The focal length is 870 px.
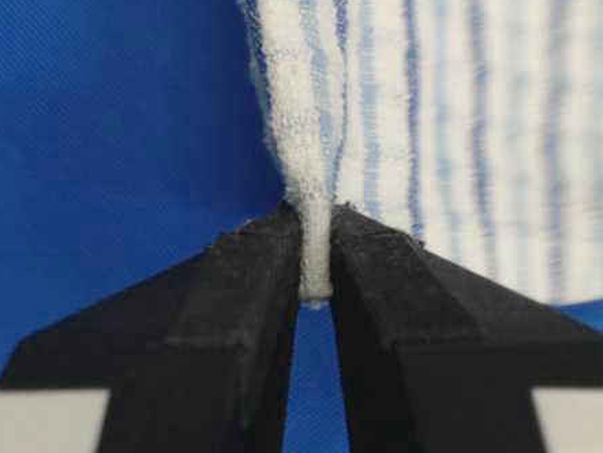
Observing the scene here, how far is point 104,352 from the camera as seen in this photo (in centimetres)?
8.2

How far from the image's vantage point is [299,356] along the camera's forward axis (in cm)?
24.8

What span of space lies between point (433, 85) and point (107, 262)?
0.10m

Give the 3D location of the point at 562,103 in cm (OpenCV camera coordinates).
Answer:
(7.2, -3.4, 24.0)

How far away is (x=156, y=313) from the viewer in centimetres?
9.2

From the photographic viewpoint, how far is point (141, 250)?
24.5 cm

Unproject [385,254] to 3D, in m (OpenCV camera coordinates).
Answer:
(0.012, 0.004, 0.120)

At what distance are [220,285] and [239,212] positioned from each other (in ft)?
0.47

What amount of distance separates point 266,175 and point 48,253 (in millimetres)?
66

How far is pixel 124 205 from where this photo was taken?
0.24 m

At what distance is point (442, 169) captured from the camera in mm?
236

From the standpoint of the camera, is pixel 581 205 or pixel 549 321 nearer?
pixel 549 321

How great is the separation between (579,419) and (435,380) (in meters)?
0.01

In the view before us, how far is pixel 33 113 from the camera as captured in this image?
24.3cm

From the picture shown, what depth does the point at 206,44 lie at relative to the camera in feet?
0.79

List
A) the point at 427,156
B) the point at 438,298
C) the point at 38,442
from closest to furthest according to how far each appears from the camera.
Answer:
1. the point at 38,442
2. the point at 438,298
3. the point at 427,156

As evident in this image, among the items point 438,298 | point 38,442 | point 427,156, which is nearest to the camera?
point 38,442

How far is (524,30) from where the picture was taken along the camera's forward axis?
9.25 inches

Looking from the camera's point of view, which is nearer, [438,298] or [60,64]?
[438,298]

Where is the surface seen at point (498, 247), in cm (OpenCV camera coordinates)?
(5.5, 0.6, 24.3)

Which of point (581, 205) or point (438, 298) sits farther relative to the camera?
point (581, 205)

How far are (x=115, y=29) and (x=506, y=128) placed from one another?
0.369 ft
